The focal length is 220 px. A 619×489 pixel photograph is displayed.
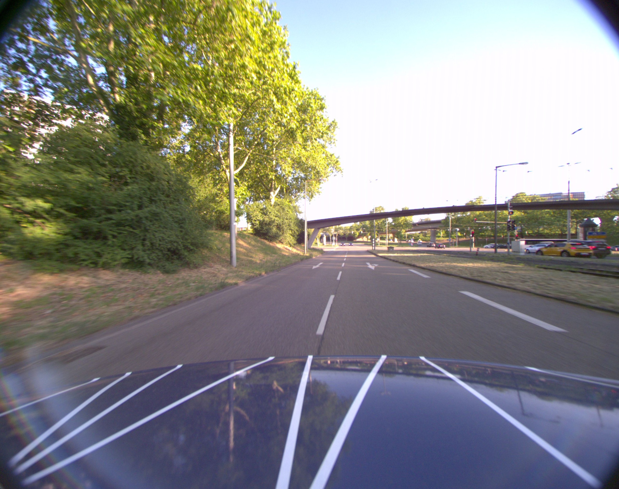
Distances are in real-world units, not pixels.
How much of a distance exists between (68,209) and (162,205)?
3.34 metres

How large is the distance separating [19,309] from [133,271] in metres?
3.35

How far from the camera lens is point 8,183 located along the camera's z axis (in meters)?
6.37

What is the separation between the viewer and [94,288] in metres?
6.39

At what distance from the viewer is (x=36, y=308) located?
495 centimetres

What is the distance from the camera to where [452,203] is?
3377 centimetres

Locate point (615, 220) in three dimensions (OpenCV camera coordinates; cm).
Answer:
(8128, -698, 5806)

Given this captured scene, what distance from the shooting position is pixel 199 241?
9.97 meters

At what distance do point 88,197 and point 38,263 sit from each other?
2.21 meters

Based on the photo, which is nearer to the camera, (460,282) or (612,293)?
(612,293)

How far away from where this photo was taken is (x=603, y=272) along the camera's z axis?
9.47 meters

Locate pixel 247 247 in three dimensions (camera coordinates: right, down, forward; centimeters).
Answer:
(-562, 2, 1927)

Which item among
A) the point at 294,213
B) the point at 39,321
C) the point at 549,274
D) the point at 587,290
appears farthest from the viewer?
the point at 294,213

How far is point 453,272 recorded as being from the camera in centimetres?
1023

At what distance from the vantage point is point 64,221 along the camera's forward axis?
6737 millimetres

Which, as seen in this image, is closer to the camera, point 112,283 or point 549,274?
point 112,283

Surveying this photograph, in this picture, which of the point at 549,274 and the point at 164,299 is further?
the point at 549,274

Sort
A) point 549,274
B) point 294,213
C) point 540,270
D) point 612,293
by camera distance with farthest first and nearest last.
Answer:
point 294,213, point 540,270, point 549,274, point 612,293

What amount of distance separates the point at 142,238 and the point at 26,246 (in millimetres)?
2680

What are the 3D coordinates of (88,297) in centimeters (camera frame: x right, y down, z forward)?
(-598, 137, 586)

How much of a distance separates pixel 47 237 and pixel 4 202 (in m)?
1.63

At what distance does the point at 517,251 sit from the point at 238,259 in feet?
84.3

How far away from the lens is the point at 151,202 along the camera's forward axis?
9.28 m
